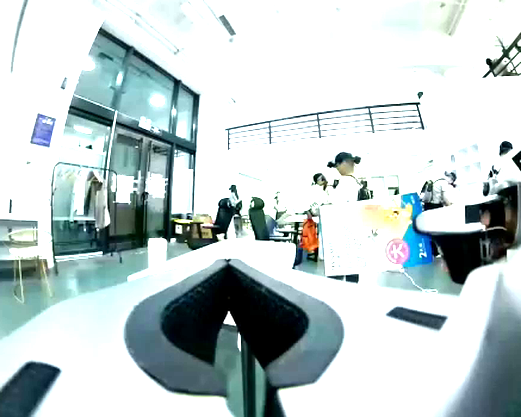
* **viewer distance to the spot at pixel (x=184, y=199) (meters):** 4.39
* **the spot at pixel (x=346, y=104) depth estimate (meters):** 4.46
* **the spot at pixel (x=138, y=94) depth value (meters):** 2.67
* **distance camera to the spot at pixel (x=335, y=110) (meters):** 4.51
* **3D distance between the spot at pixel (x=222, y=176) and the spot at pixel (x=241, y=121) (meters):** 1.95
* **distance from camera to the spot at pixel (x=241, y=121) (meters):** 5.42
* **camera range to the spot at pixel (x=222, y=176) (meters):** 5.50
